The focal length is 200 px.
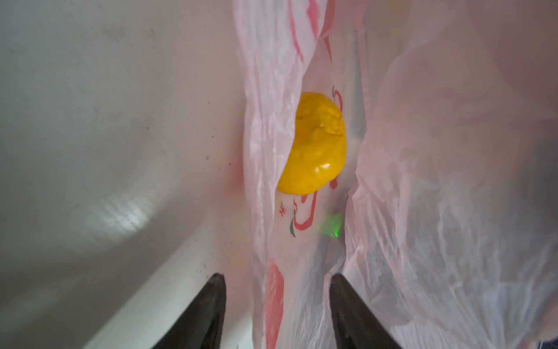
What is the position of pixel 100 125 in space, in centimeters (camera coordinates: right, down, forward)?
(-6.6, -1.7, 7.3)

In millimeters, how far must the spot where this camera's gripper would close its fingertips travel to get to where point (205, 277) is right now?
53

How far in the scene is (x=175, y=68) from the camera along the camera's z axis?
0.300 ft

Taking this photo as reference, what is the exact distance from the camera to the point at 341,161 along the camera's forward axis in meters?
0.13

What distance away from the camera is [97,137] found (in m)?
0.07

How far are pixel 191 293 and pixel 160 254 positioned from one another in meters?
0.03

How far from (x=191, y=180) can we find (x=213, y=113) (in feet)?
0.12

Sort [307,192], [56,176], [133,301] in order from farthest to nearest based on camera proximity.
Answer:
1. [307,192]
2. [133,301]
3. [56,176]

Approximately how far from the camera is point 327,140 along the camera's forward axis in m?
0.12

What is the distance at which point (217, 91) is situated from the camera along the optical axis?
11.1 cm

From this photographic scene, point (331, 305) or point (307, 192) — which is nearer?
point (331, 305)

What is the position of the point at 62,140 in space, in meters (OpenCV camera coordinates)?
(-0.073, -0.010, 0.065)

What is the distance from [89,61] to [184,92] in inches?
1.36

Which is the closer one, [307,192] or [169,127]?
[169,127]

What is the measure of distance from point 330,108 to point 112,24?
113mm

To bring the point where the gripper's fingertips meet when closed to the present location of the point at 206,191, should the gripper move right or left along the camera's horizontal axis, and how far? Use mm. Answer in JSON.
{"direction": "left", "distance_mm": 41}

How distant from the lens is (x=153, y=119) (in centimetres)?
8.7

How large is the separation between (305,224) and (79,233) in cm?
16.5

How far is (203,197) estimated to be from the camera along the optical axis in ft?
0.37

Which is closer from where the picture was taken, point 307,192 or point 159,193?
point 159,193

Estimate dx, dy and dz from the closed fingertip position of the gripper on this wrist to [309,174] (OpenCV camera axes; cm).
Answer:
(2.2, -5.1, 3.4)

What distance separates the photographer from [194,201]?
0.356 ft

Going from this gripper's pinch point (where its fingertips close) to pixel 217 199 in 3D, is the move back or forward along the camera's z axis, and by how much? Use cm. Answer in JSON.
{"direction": "forward", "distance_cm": 2.7}

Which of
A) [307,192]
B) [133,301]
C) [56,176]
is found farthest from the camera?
[307,192]

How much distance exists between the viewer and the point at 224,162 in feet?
0.40

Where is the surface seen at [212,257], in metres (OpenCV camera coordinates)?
(-0.042, 0.050, 0.123)
